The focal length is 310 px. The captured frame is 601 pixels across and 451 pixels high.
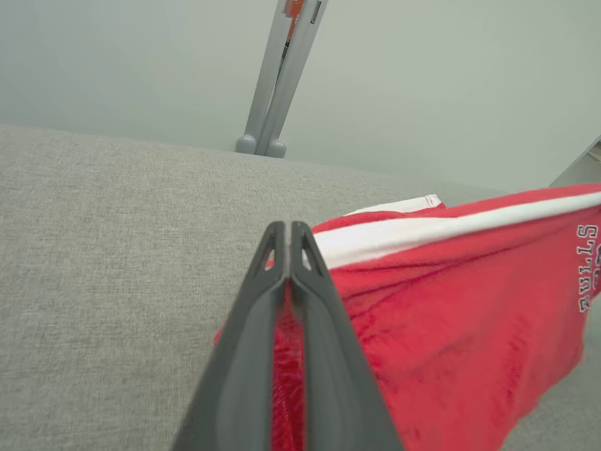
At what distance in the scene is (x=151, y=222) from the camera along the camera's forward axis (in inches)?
8.12

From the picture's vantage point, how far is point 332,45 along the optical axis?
1.741 ft

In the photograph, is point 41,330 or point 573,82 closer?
point 41,330

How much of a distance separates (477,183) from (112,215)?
98.0 centimetres

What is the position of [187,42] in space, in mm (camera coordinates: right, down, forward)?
(-179, -291, 462)

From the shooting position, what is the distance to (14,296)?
0.142m

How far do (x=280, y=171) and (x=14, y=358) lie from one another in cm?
25.4

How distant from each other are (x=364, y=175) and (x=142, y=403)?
0.325 meters

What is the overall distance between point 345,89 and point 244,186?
418 mm

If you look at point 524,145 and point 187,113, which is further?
point 524,145

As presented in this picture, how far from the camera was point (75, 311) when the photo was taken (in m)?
0.148

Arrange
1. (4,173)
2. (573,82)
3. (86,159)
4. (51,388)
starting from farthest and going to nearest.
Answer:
1. (573,82)
2. (86,159)
3. (4,173)
4. (51,388)

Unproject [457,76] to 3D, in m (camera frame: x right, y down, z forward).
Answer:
(0.327, -0.311, 0.645)

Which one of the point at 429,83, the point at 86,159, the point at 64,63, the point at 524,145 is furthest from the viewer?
the point at 524,145

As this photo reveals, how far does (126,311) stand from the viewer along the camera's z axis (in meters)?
0.158

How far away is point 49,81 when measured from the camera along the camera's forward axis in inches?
17.32

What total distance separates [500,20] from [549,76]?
0.233 meters

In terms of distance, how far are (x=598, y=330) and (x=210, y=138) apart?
61.4cm

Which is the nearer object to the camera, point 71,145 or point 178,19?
point 71,145

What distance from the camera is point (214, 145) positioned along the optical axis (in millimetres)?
602

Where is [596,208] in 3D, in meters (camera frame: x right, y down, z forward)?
(0.199, -0.011, 0.213)

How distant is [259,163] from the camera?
0.332 metres

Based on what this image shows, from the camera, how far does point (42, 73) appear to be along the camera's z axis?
0.429m
